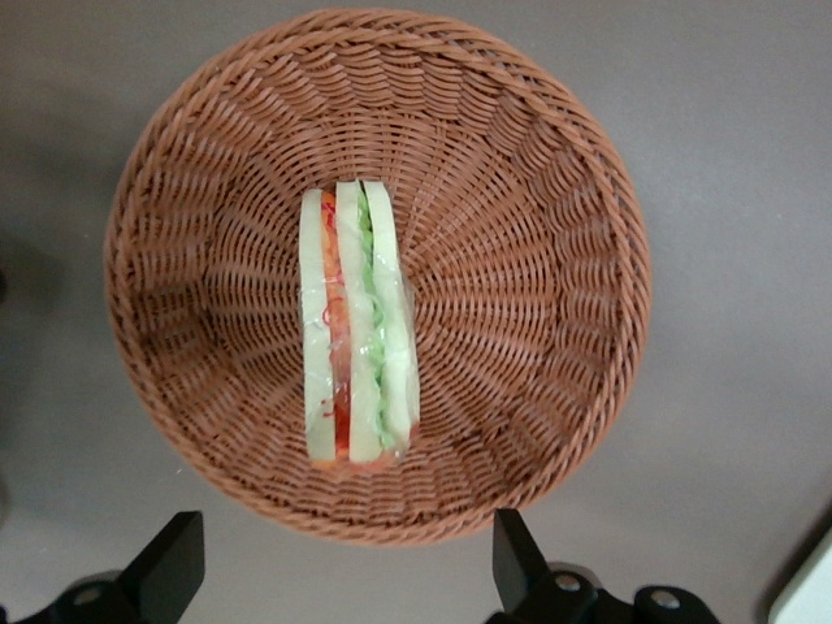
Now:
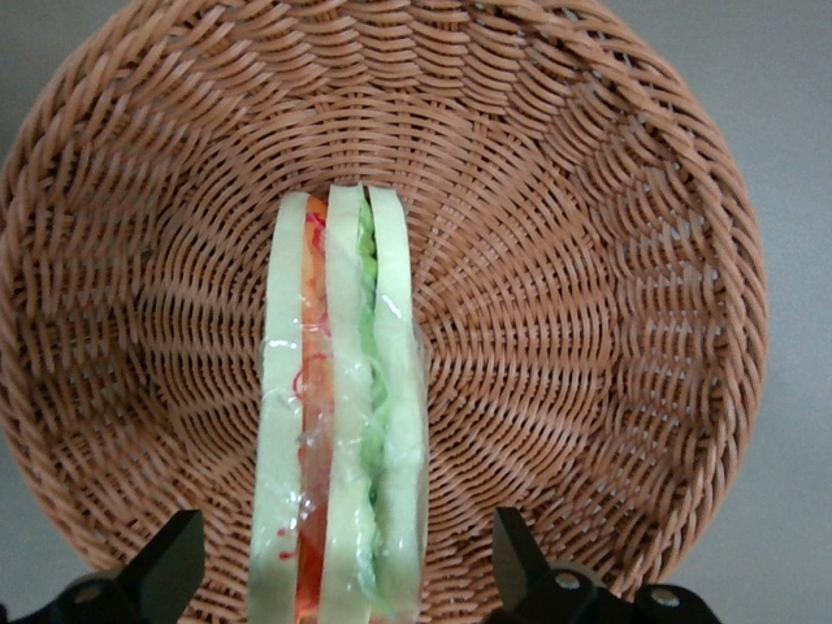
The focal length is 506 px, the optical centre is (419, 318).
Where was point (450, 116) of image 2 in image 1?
[418, 123]
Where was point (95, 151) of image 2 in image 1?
[174, 173]
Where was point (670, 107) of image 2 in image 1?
[564, 109]
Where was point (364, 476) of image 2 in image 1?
[372, 367]
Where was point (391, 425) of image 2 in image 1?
[387, 336]
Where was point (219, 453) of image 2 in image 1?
[271, 386]
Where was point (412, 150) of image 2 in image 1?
[393, 151]
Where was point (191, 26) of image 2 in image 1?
[235, 84]
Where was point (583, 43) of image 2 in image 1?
[497, 73]
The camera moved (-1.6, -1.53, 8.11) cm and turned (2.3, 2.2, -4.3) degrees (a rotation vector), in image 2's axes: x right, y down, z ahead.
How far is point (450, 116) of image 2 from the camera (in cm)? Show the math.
Match in image 1: (418, 123)
Lens distortion: small
With the camera's turn undone = (418, 123) rotated by (-2.3, -2.2, 4.3) degrees = (412, 146)
Shift in x = 412 − 450 = -38 px
Pixels from centre = 412 − 419 = -7 px
Depth = (focal length × move right − pixels from centre × move ahead) / shift = (506 × (-1.6) − (-7) × 8.11) / (-38) = (-809.6 − (-56.77)) / (-38) = -752.83 / (-38) = 19.8 cm
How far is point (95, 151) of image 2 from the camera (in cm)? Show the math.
Match in image 1: (174, 173)
Lens distortion: small
With the camera's turn undone = (174, 173) rotated by (-2.3, -2.2, 4.3) degrees = (164, 173)
Shift in x = 164 − 95 = 69 px
Pixels from centre = 164 − 419 = -255 px
Depth = (focal length × move right − pixels from centre × move ahead) / shift = (506 × (-1.6) − (-255) × 8.11) / 69 = (-809.6 − (-2068.05)) / 69 = 1258.45 / 69 = 18.2 cm
